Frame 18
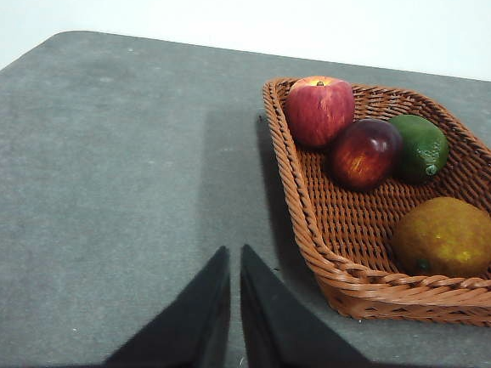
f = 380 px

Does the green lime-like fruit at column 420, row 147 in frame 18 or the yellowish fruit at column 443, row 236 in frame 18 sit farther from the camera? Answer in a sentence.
My answer is the green lime-like fruit.

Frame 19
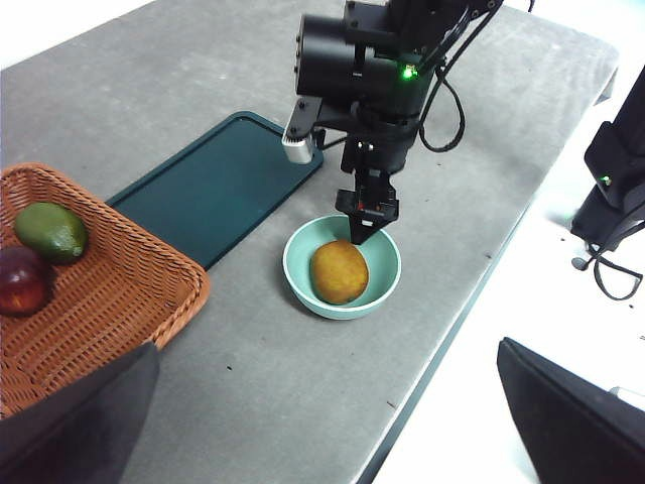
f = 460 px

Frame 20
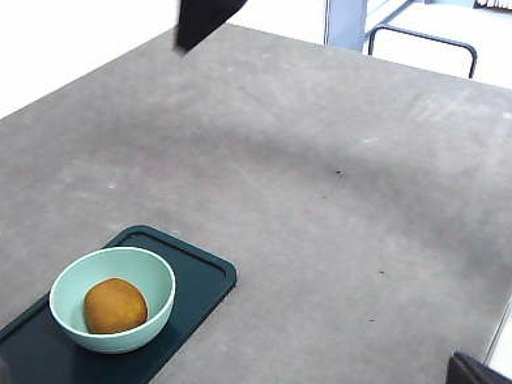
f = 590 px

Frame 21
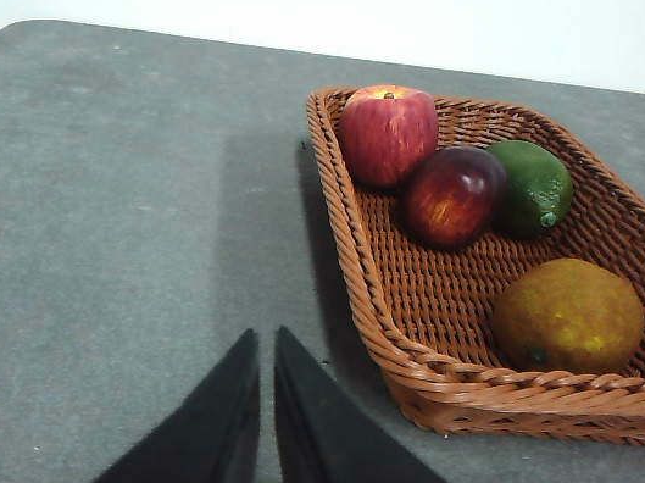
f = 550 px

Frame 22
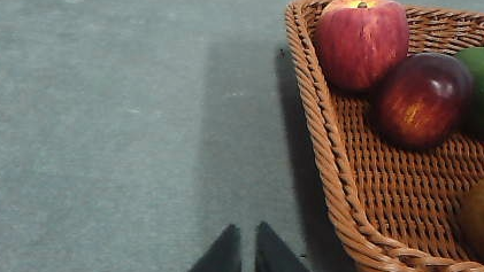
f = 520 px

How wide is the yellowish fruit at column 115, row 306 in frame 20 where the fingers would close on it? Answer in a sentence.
My estimate is 0.060 m.

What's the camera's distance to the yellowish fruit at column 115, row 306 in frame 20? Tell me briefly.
Roughly 0.568 m from the viewpoint.

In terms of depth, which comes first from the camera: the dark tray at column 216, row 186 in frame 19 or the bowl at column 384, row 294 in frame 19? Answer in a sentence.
The bowl is closest.

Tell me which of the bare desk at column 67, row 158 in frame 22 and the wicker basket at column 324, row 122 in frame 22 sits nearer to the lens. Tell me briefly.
The wicker basket.

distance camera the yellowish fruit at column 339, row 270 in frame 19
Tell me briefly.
0.470 m, roughly.

